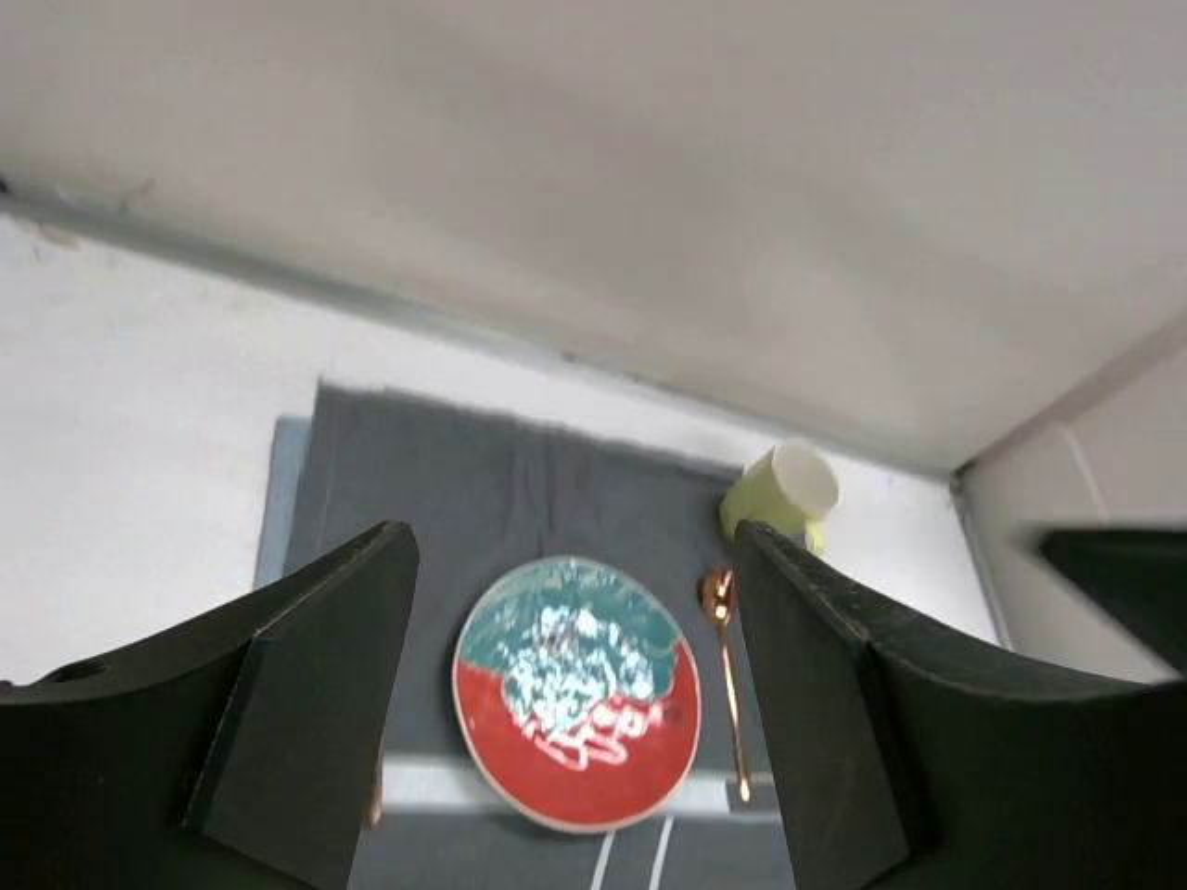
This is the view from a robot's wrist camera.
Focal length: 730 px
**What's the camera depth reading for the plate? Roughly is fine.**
I'd say 60 centimetres.

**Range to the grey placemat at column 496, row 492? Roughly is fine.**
The camera is 66 centimetres from the grey placemat at column 496, row 492.

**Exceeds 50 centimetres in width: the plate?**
No

